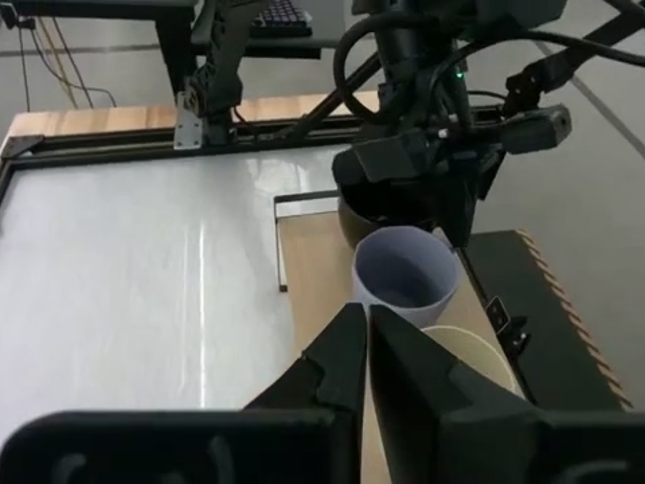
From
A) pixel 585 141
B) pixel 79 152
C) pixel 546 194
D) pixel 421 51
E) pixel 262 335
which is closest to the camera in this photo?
pixel 421 51

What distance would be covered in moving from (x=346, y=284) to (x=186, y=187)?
0.423 meters

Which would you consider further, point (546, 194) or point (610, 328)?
point (546, 194)

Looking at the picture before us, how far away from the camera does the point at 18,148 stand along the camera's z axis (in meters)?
0.810

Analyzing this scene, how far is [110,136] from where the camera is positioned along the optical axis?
2.787 feet

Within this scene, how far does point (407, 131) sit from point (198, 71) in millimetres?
544

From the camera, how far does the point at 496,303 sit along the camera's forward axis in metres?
0.578

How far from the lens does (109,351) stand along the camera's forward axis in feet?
1.846

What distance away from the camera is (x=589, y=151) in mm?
2046

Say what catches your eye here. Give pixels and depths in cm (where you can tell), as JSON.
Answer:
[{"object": "black mug", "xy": [367, 213]}, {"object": "lavender mug", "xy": [405, 273], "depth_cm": 40.4}]

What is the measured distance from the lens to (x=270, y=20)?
4.362 feet

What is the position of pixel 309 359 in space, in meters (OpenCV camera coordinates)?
(-0.002, 0.020, 0.075)

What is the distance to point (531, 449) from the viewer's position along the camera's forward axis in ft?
0.119

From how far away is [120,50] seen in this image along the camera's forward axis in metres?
2.399

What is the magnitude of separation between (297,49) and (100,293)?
0.928 m

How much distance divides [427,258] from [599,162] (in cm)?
205.1

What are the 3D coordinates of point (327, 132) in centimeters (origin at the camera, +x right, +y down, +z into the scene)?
(1.0, -21.7, 86.6)

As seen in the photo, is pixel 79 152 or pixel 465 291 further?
pixel 79 152
